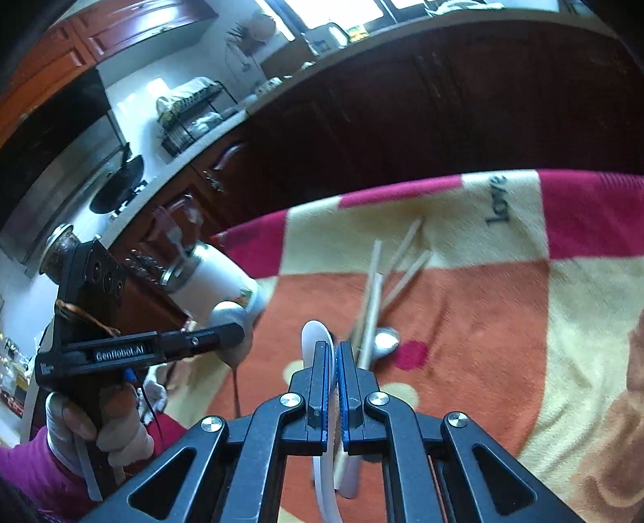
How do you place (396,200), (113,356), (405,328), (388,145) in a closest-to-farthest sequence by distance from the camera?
(113,356) → (405,328) → (396,200) → (388,145)

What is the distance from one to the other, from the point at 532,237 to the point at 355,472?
0.821ft

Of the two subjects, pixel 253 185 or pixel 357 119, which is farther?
pixel 253 185

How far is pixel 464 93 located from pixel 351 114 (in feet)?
1.393

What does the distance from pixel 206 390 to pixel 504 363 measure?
0.348 metres

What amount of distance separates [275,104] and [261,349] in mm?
998

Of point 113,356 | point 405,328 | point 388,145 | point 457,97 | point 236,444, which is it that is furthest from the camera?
point 388,145

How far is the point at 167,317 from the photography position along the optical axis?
771 millimetres

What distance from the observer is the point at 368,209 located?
0.295 meters

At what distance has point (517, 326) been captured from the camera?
0.154 metres

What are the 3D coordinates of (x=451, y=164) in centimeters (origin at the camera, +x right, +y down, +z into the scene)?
(47.6, -37.0, 80.7)

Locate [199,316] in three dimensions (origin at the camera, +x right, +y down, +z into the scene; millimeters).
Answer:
(-161, 70, 301)

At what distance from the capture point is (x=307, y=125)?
0.954 metres

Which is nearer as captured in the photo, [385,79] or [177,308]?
[385,79]

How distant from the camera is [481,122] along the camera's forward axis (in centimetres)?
61.6

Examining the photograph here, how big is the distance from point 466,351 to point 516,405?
2.49 inches

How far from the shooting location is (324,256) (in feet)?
1.079

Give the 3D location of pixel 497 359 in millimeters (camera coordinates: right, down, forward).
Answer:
(134, 71, 149)

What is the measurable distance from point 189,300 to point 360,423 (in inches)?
11.07

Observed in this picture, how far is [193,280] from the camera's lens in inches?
10.93

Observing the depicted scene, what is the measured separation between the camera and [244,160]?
1.025 metres

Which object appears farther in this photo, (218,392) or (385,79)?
(385,79)

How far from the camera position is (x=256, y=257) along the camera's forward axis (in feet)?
1.371
